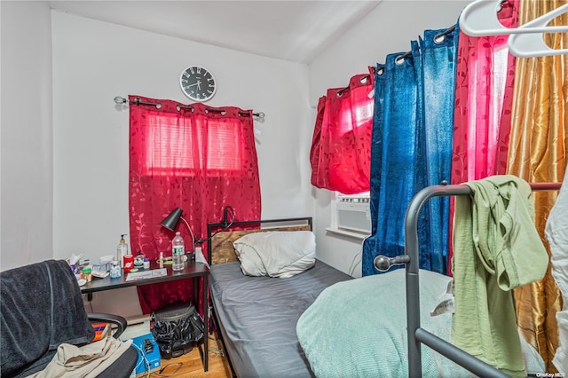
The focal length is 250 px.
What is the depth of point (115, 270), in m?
1.803
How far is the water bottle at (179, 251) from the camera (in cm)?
200.0
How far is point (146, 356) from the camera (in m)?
1.745
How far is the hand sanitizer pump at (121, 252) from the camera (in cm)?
198.1
